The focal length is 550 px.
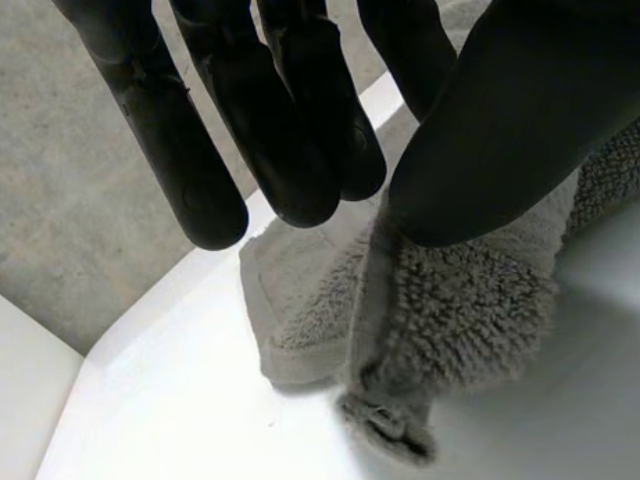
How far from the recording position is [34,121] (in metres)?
0.598

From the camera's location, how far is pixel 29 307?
64.7 centimetres

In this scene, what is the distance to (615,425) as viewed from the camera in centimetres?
13.7

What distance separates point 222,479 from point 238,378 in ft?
0.248

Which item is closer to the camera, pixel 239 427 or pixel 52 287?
pixel 239 427

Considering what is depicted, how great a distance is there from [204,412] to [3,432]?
26.2 centimetres

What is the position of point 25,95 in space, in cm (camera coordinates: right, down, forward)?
(-30.4, -15.1, 59.0)

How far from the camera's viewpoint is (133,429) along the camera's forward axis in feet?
1.240

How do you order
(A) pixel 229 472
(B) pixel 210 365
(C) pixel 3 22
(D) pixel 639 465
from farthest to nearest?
(C) pixel 3 22
(B) pixel 210 365
(A) pixel 229 472
(D) pixel 639 465

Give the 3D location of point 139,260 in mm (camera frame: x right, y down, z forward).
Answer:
(-210, 23, 659)

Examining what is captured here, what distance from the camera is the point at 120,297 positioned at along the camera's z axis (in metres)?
0.665

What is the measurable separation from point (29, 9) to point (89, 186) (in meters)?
0.187

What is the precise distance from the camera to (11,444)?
473mm

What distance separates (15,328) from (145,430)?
0.318 m

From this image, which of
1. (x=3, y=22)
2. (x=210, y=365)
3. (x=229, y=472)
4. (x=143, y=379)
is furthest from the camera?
(x=3, y=22)

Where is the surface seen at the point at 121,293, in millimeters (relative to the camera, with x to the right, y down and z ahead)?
(-232, 63, 664)

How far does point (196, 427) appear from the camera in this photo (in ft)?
1.024

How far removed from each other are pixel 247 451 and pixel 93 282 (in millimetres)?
463

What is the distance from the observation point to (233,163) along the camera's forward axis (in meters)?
0.649

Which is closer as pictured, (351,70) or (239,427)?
(239,427)

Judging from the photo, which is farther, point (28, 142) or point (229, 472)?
point (28, 142)

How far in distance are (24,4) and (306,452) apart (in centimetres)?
55.6

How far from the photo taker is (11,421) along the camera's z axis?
19.49 inches
